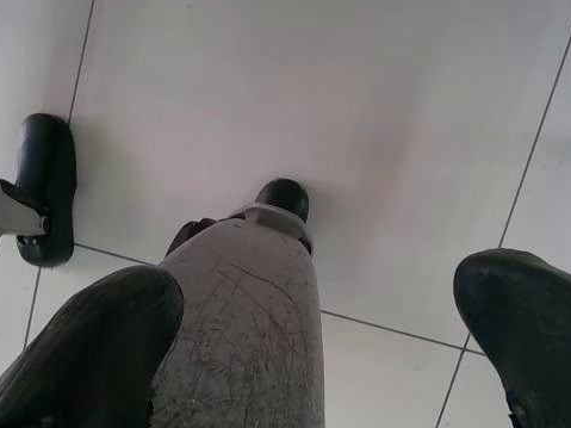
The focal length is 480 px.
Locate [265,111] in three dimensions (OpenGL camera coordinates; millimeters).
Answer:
(-24, 120, -572)

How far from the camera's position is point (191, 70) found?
0.57 metres

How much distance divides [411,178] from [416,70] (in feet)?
0.40

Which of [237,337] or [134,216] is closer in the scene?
[237,337]

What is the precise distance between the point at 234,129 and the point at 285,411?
0.49 meters

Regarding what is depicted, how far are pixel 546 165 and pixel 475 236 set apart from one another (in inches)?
4.55

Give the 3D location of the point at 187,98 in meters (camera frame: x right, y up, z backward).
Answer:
(-0.117, 0.137, -0.576)

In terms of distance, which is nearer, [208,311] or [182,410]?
[182,410]

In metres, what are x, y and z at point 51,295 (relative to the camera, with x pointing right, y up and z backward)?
(-0.306, -0.106, -0.618)

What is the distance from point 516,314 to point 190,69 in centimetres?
54.8

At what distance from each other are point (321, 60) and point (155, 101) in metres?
0.20

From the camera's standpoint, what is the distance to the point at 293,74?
1.856 ft

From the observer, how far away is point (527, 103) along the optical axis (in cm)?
55.9

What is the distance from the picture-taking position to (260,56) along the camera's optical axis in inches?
22.30

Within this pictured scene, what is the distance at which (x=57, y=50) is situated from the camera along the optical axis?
1.895 feet

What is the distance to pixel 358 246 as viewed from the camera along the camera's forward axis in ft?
1.90

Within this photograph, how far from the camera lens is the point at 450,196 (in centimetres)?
57.0

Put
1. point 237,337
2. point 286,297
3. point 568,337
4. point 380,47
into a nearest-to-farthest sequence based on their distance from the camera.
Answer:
point 568,337 < point 237,337 < point 286,297 < point 380,47

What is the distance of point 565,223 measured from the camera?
22.41 inches

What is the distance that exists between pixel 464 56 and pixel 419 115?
8.1cm

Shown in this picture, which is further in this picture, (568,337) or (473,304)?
(473,304)

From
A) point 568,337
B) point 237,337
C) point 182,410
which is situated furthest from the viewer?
point 237,337

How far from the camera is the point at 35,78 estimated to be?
581 millimetres
